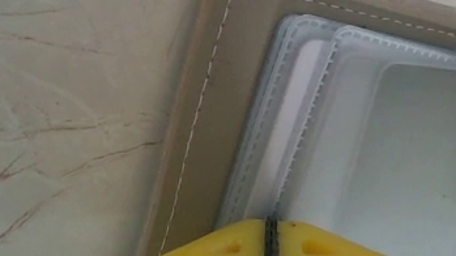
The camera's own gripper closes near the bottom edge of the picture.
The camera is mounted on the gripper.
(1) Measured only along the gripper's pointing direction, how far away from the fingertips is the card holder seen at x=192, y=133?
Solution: about 6 mm
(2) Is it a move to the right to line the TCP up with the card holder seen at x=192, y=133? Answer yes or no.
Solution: no
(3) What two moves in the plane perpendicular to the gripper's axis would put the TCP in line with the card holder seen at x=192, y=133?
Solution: 14 mm to the left, 21 mm up
